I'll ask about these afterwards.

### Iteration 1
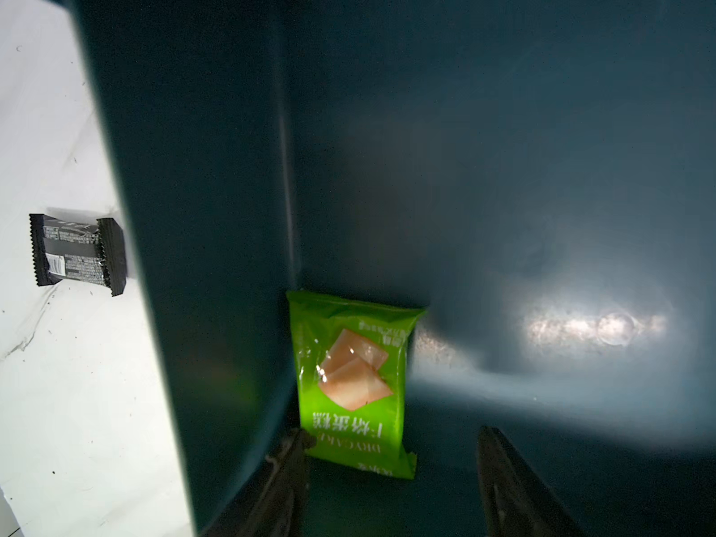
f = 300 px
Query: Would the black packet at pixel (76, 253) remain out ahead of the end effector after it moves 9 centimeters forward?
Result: yep

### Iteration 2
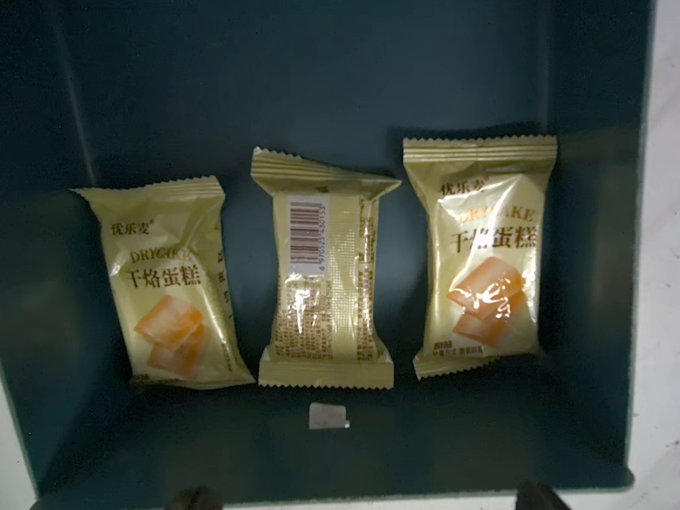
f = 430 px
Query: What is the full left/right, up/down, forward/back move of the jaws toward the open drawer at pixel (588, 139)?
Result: right by 7.5 centimeters / up by 5.8 centimeters / forward by 7.2 centimeters
